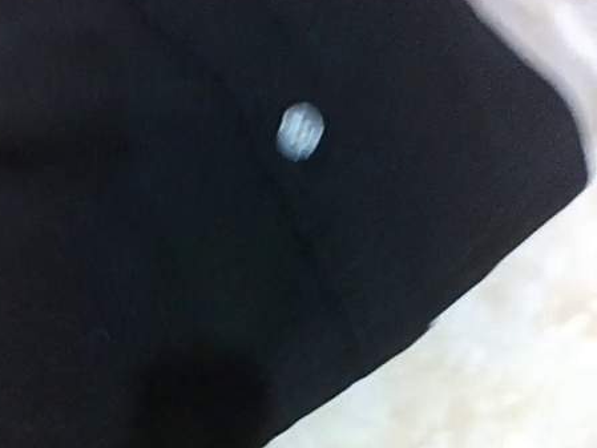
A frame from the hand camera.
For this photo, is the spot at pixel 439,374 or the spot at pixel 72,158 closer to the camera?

the spot at pixel 72,158

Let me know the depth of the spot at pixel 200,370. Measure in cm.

12.6cm

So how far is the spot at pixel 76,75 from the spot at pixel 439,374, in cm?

17.0cm

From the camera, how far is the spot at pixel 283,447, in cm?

13.5cm

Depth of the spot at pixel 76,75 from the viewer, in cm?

14.0cm

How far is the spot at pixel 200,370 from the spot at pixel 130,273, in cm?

3.6cm

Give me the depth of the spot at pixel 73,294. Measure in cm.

12.2cm

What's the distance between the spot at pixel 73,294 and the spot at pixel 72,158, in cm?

4.5cm

